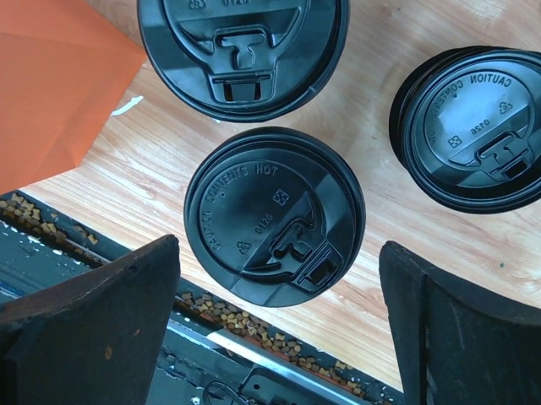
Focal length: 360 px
What left-right shift would put the TCP in line with the black lid at 245,54? Reply in plain English. -> Should be 1.4 cm left.
How far forward is the orange paper bag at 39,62, measured from the fingertips along where the gripper points? Reply in plain English. -> About 7.7 cm, forward only.
depth of the black lid at 245,54
Reply in plain English. -> About 14.9 cm from the camera.
